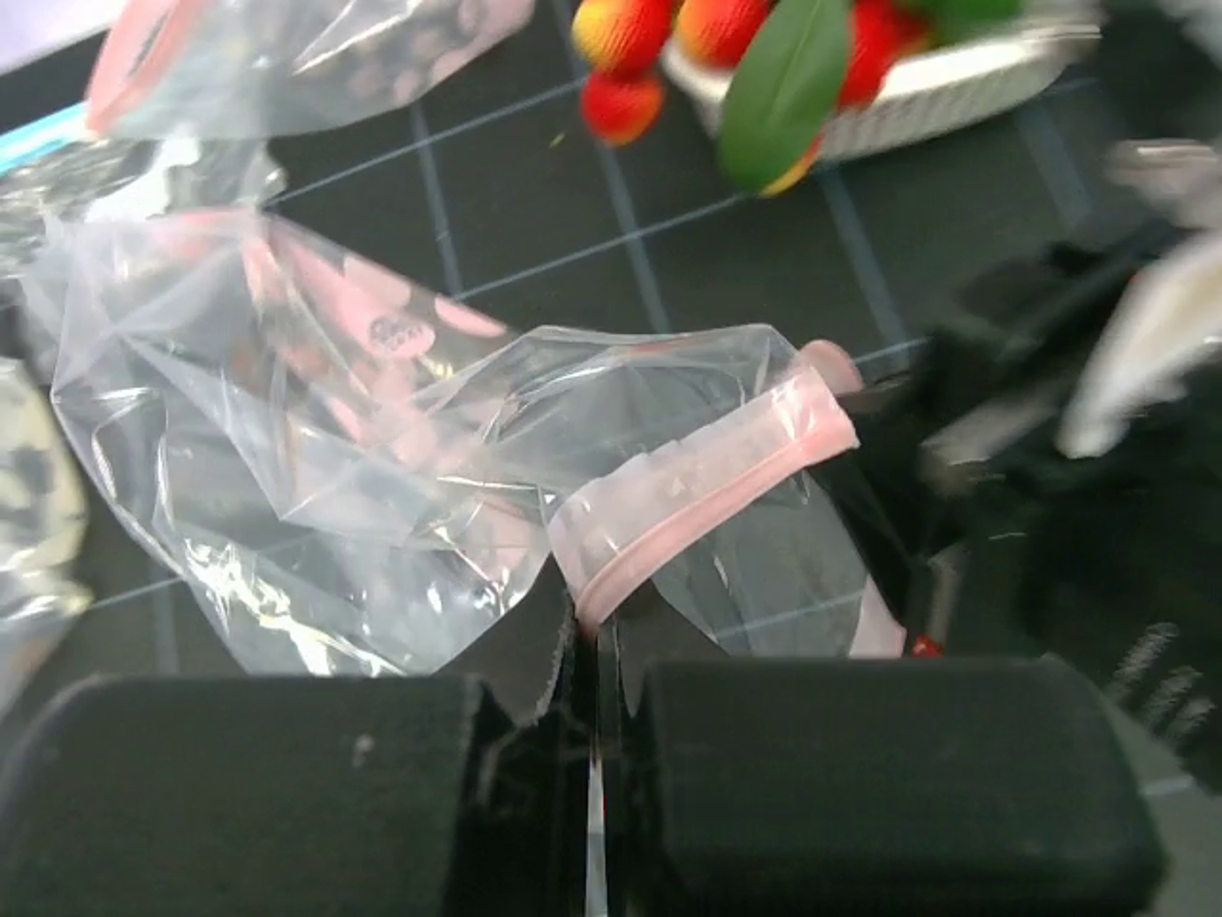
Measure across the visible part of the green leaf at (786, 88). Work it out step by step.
Actual size ≈ 3.8 cm
Endpoints: (742, 63), (829, 113)
Apparent size = √((829 − 742)² + (113 − 63)²) = 100 px
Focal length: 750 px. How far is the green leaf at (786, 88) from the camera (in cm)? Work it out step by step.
Distance from the camera = focal length × actual size ÷ apparent size = 750 × 3.8 ÷ 100 = 28.5 cm
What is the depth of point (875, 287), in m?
0.374
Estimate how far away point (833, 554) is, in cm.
35.0
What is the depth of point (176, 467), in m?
0.408
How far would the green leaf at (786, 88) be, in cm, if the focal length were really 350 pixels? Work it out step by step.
Distance from the camera = focal length × actual size ÷ apparent size = 350 × 3.8 ÷ 100 = 13.3 cm
